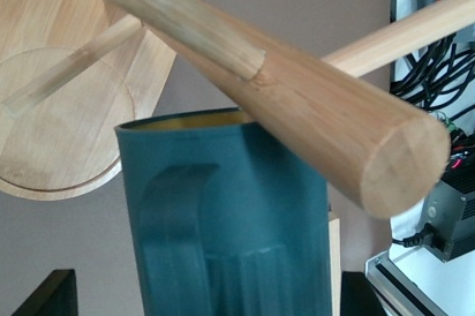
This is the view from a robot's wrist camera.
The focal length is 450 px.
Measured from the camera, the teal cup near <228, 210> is 13.9 centimeters away.
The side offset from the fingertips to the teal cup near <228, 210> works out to 0.8 centimeters right.
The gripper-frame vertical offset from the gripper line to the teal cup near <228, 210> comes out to 3.9 centimeters up.
